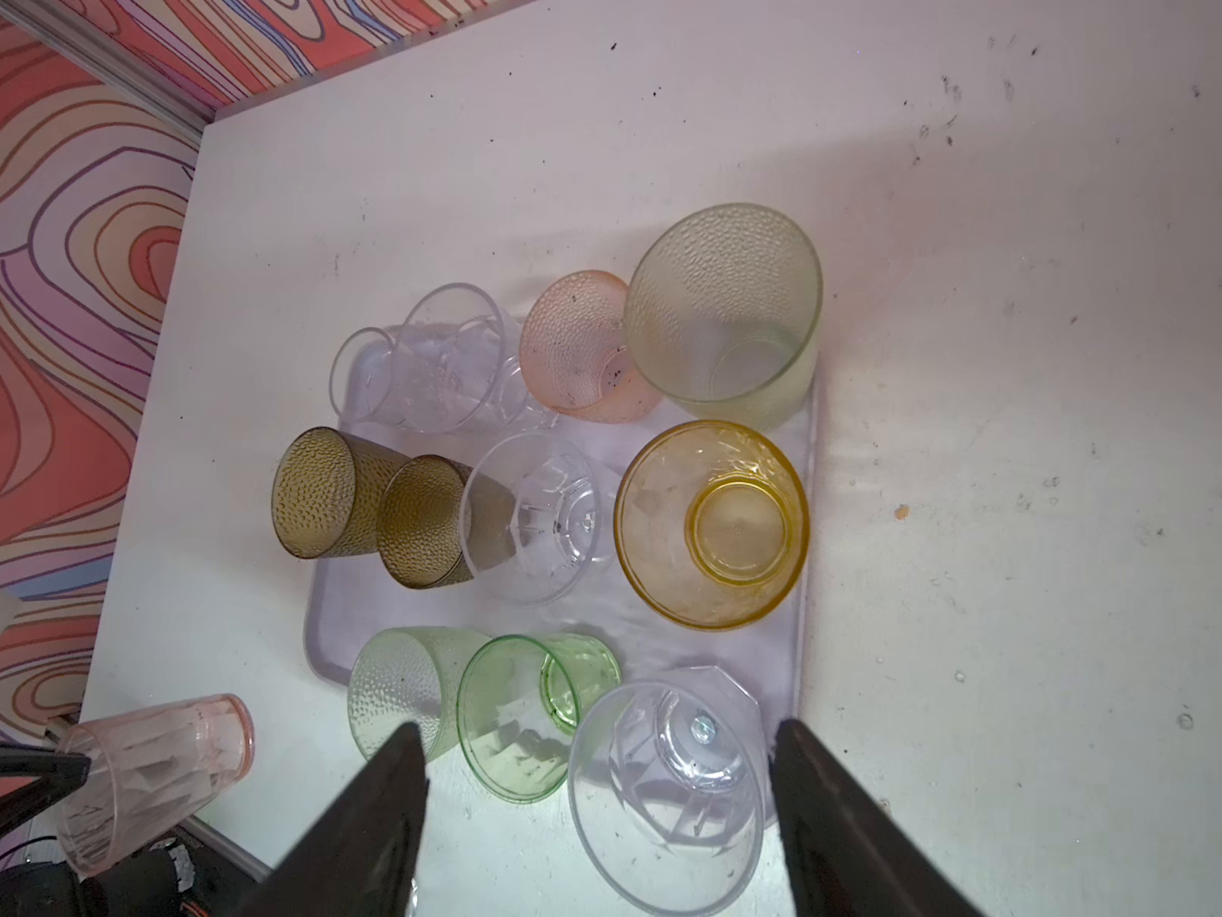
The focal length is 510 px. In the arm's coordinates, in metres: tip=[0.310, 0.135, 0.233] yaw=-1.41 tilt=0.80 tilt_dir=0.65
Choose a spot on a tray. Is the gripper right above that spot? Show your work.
Tray: pixel (357, 600)
Going straight down, the gripper lands at: (752, 633)
Gap right in the picture ≈ -0.311 m
Gap up in the picture ≈ 0.014 m
Picture right, in the arm's axes = (cos(yaw), sin(yaw)) = (cos(-1.41), sin(-1.41)) = (0.160, -0.987)
Picture up, in the arm's axes = (-sin(yaw), cos(yaw)) = (0.987, 0.160)
Move = gap right * picture right + gap up * picture up = -0.311 * (0.160, -0.987) + 0.014 * (0.987, 0.160) = (-0.036, 0.309) m
New position = tip + move = (0.310, 0.135) + (-0.036, 0.309) = (0.274, 0.444) m
Distance to move = sqrt((-0.036)^2 + 0.309^2) = 0.311 m
Lined up (within 0.02 m)? 0.311 >= 0.02, so no
